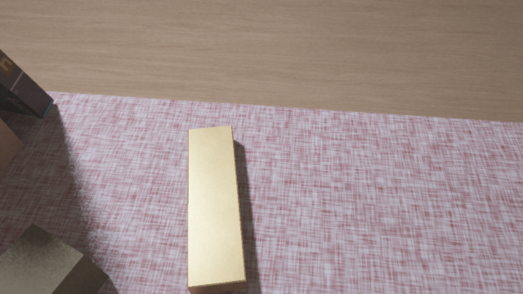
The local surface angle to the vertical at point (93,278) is 0 deg.
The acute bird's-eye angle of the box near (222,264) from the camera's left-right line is 83 deg.
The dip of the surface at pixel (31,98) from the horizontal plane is 90 deg.
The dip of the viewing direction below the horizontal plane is 54 deg.
